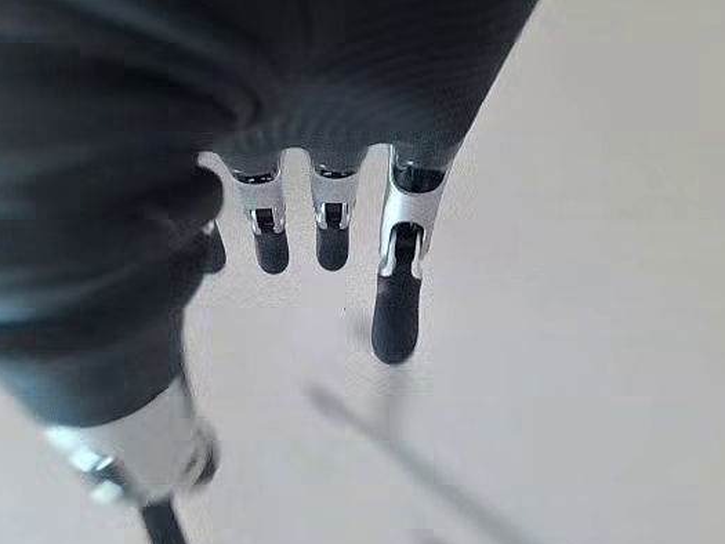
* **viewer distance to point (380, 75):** 7.4 cm
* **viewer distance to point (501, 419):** 37.0 cm
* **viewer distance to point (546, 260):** 39.9 cm
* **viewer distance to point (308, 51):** 6.3 cm
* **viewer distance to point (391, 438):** 37.6 cm
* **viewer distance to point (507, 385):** 37.6 cm
